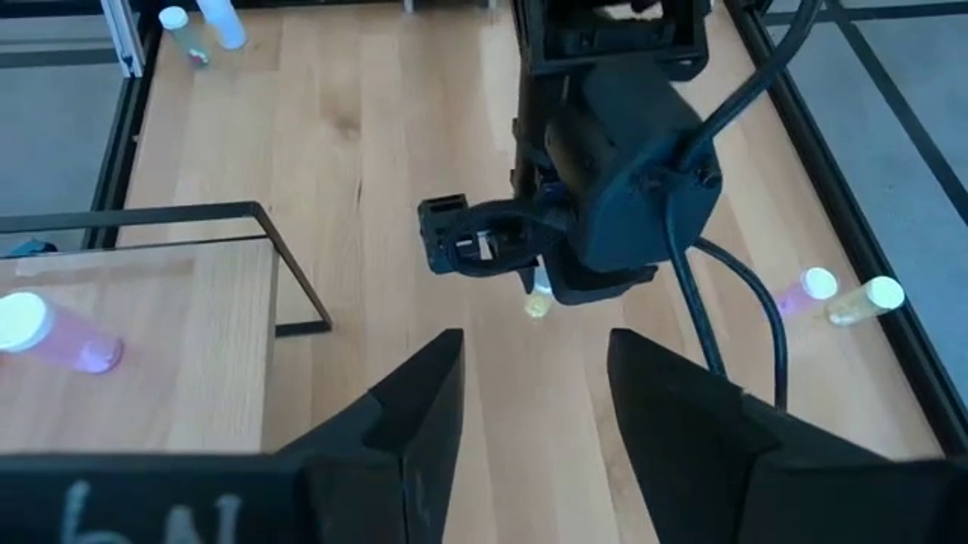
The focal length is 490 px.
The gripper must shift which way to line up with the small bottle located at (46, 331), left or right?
Left
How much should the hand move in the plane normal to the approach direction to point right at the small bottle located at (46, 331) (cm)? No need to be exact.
21 cm to the left and 5 cm down
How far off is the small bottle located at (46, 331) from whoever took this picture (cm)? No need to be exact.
22 cm
